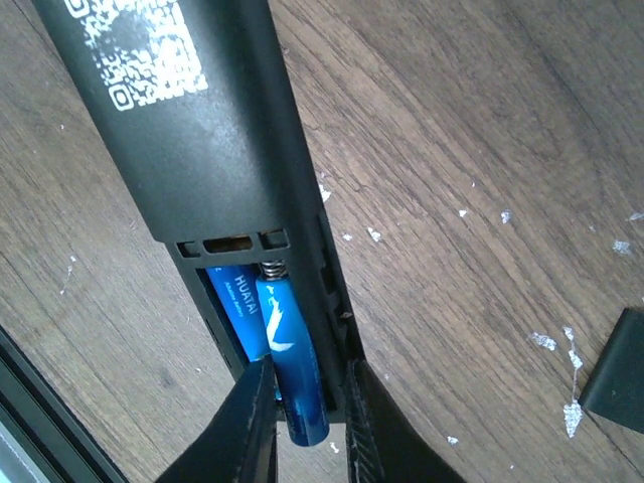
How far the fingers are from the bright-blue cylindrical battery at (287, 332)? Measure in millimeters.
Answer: 20 mm
